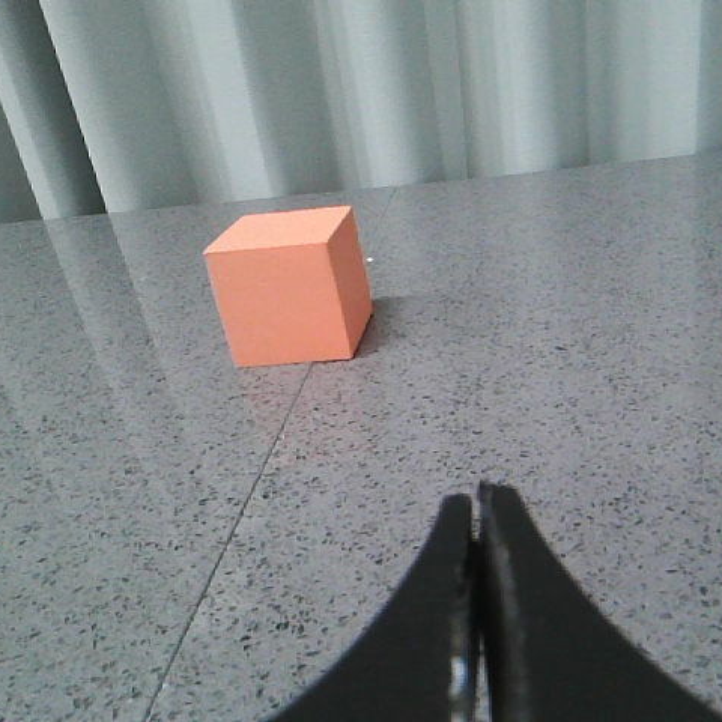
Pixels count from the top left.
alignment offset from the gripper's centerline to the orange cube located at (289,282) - 9.0 centimeters to the left; 2.6 centimeters down
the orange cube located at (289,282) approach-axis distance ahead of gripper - 24.4 centimeters
